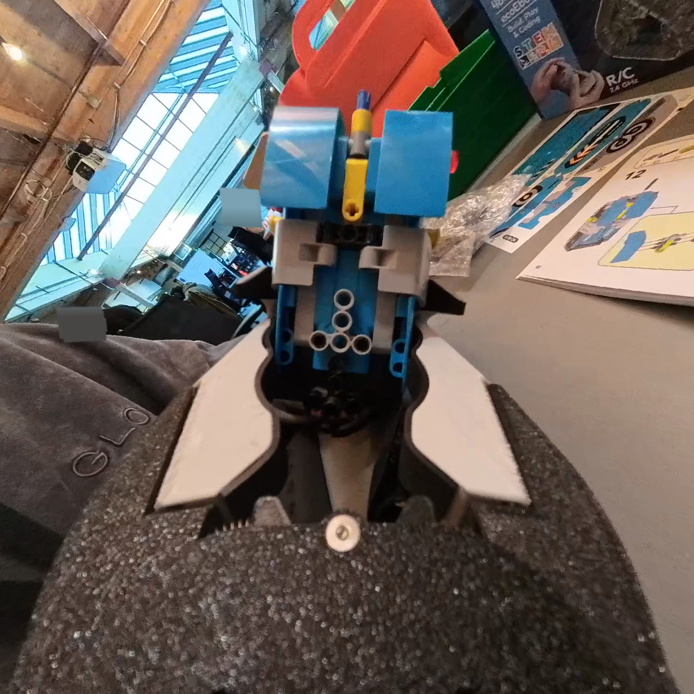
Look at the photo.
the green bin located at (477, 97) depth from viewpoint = 35.6 cm
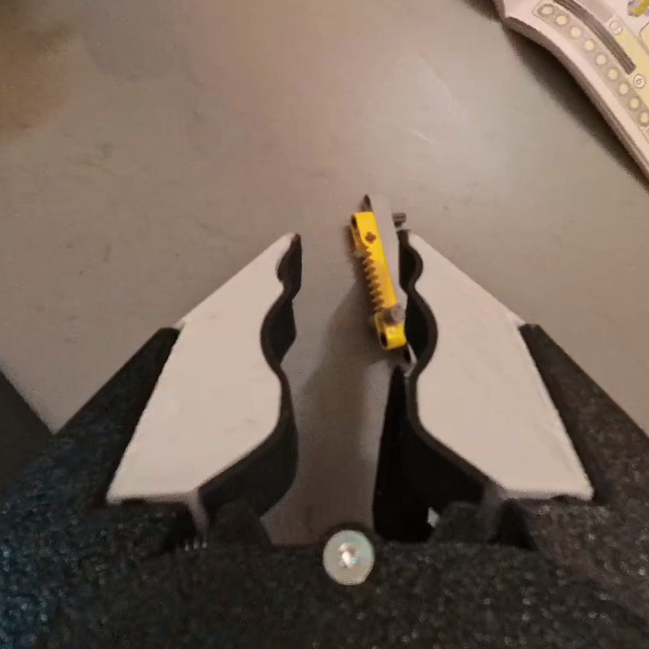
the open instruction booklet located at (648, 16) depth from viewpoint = 16.8 cm
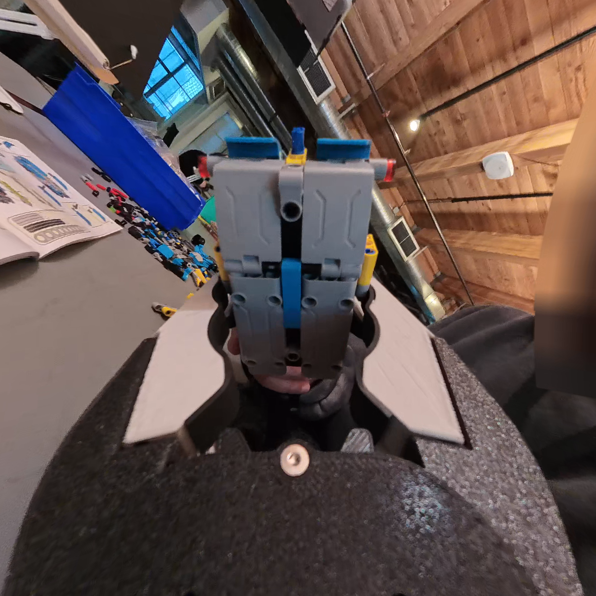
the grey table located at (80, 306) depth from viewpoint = 18.8 cm
